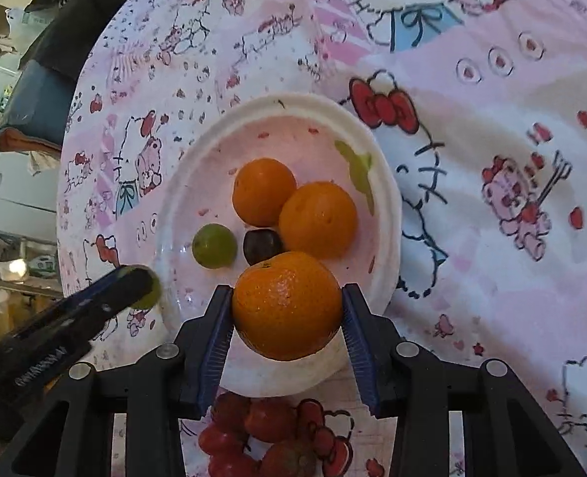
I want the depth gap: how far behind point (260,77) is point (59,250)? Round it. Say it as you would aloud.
fifteen centimetres
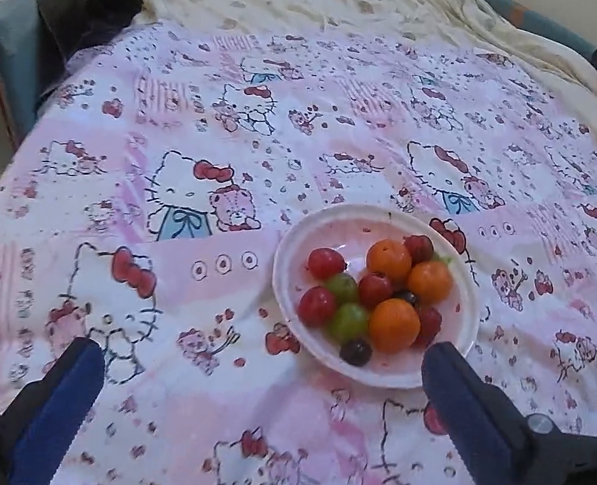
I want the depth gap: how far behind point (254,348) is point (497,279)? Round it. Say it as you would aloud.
nine centimetres
